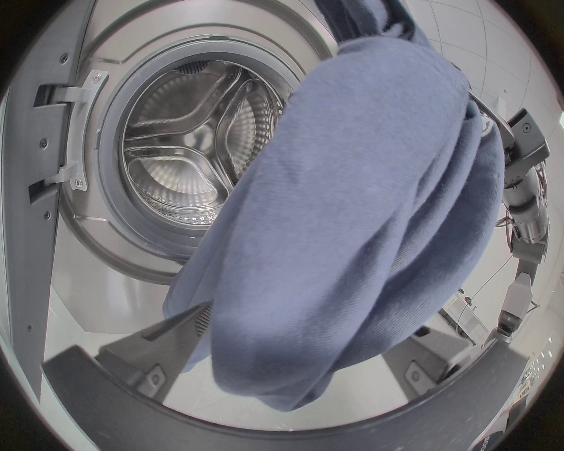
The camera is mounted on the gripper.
Given pixel <143, 253> and pixel <189, 167>, return the one farther from the camera.
=> pixel <189, 167>
Given pixel <180, 195> and pixel <213, 101>, return the one farther from the camera.
=> pixel <180, 195>
Given pixel <171, 119> and pixel <239, 138>, return the one farther from the camera.
=> pixel <239, 138>
How far is it from pixel <143, 253> over to pixel <180, 195>? (Unit: cm)
=> 29.4 cm
Could you check if pixel <252, 131> is closer to the camera than 18 cm? Reply YES or NO.
=> NO
How far from pixel <239, 138> is pixel <213, 101>? (Unit: cm)
=> 14.1 cm
